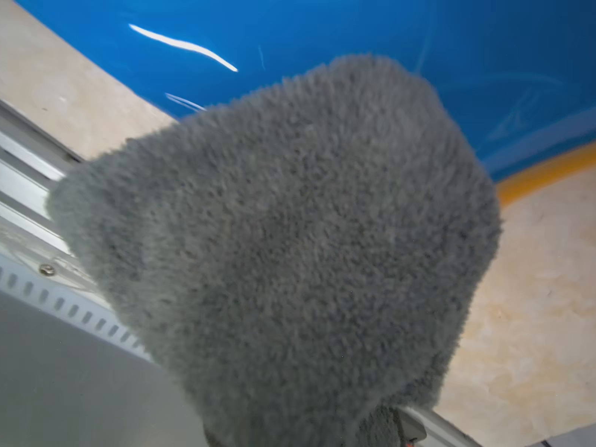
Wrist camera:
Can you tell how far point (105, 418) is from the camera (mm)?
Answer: 281 mm
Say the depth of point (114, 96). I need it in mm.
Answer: 136 mm
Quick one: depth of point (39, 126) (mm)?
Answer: 145 mm
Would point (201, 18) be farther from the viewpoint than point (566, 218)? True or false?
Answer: false
